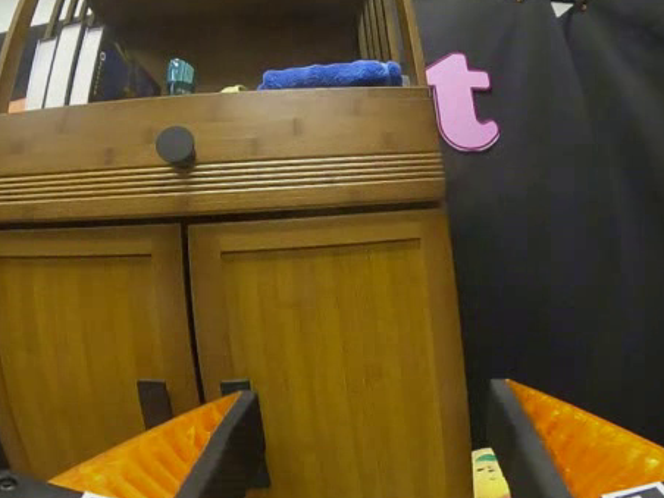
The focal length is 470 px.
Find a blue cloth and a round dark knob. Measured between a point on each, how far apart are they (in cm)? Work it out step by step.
Blue cloth: at (353, 74), depth ≈ 57.2 cm
Round dark knob: at (177, 140), depth ≈ 45.5 cm
Offset across the image ≈ 21.0 cm
Depth offset = 57.2 − 45.5 = 11.7 cm
Distance = √(offset across the image² + depth offset²) = √(21.0² + 11.7²) = 24.0 cm
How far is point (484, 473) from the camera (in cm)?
65.5
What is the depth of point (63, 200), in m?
0.453
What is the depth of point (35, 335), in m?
0.425
